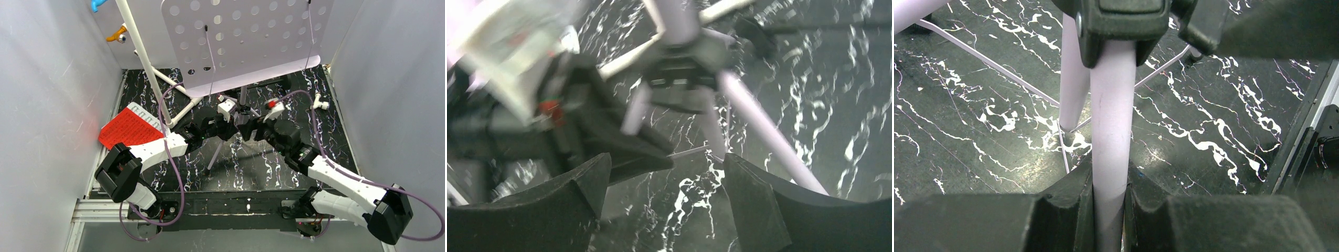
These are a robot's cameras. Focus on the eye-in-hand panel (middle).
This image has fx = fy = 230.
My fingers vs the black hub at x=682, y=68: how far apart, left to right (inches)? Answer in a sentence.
Lining my fingers up with the black hub at x=682, y=68 takes a sideways move of 0.6 in right.
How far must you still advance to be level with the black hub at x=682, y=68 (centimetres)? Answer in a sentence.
Moving straight along its axis, the tool tip reaches the level of the black hub at x=682, y=68 after 2.7 cm.
